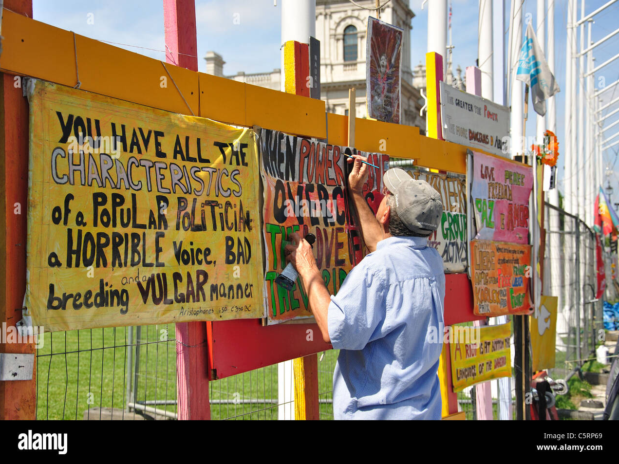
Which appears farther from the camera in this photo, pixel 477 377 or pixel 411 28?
pixel 411 28

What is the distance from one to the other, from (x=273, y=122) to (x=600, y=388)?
10.4 meters

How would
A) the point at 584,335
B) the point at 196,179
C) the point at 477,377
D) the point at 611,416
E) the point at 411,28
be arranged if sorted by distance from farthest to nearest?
the point at 411,28, the point at 584,335, the point at 477,377, the point at 611,416, the point at 196,179

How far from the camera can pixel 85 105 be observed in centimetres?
269

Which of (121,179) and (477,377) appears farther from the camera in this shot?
(477,377)

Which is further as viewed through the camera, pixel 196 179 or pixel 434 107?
pixel 434 107

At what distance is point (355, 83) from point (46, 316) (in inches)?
1396

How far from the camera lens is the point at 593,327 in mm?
13983

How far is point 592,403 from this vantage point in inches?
374

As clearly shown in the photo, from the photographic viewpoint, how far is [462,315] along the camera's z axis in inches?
215

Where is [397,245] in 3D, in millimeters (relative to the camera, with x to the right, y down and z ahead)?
(420, 65, 2730)

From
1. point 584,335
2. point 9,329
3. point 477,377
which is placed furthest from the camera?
point 584,335

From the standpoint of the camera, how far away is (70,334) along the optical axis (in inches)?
449

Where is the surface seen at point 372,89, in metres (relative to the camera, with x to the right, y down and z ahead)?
(0.52, -1.17, 4.69)

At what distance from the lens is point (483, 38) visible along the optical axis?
8.08 metres

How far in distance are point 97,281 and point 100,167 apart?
0.54m

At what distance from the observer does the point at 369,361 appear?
264cm

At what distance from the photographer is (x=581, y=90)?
81.1 feet

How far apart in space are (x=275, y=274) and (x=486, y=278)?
3011 millimetres

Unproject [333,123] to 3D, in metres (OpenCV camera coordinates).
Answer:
(0.18, -0.79, 4.19)

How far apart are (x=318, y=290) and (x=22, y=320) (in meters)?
1.35

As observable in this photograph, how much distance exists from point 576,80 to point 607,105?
174 inches
